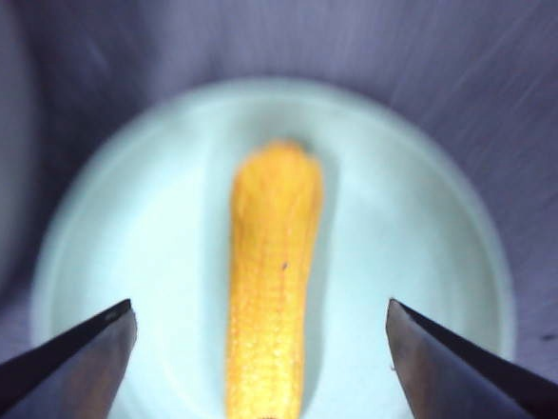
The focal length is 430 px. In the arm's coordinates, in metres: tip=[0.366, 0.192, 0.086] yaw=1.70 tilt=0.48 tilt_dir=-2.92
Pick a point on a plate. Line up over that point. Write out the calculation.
Plate: at (138, 232)
Spot straight below the gripper: (264, 302)
Gap right in the picture: about -0.062 m
Gap up in the picture: about 0.029 m
Picture right, in the arm's axes = (cos(yaw), sin(yaw)) = (cos(1.70), sin(1.70)) = (-0.129, 0.992)
Picture up, in the arm's axes = (-sin(yaw), cos(yaw)) = (-0.992, -0.129)
Move = gap right * picture right + gap up * picture up = -0.062 * (-0.129, 0.992) + 0.029 * (-0.992, -0.129) = (-0.021, -0.065) m
Goal = tip + move = (0.366, 0.192) + (-0.021, -0.065) = (0.345, 0.127) m
Length of the move = sqrt((-0.021)^2 + (-0.065)^2) = 0.068 m
Lined up before moving (within 0.02 m)? 0.068 >= 0.02, so no
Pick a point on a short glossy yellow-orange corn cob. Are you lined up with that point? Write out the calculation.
Short glossy yellow-orange corn cob: at (278, 186)
Spot straight below the gripper: (264, 302)
Gap right in the picture: about 0.005 m
Gap up in the picture: about 0.046 m
Picture right, in the arm's axes = (cos(yaw), sin(yaw)) = (cos(1.70), sin(1.70)) = (-0.129, 0.992)
Picture up, in the arm's axes = (-sin(yaw), cos(yaw)) = (-0.992, -0.129)
Move = gap right * picture right + gap up * picture up = 0.005 * (-0.129, 0.992) + 0.046 * (-0.992, -0.129) = (-0.046, -0.001) m
Goal = tip + move = (0.366, 0.192) + (-0.046, -0.001) = (0.320, 0.191) m
Length of the move = sqrt((-0.046)^2 + (-0.001)^2) = 0.046 m
Lined up (within 0.02 m)? 0.046 >= 0.02, so no
